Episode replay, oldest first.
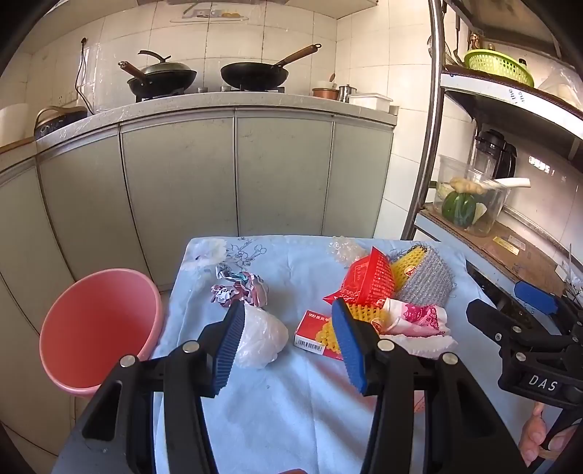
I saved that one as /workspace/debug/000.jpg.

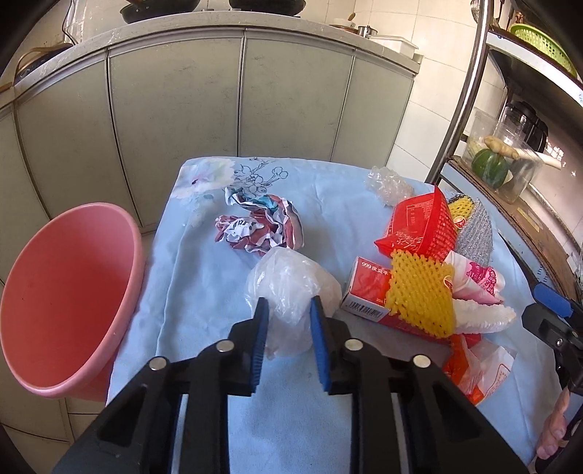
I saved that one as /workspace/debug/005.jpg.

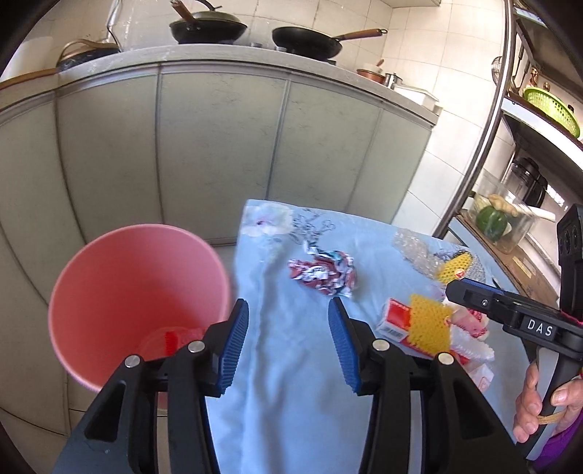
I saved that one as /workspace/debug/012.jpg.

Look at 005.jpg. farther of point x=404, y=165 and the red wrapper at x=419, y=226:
point x=404, y=165
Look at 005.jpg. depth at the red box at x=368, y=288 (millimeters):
154
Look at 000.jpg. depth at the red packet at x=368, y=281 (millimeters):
254
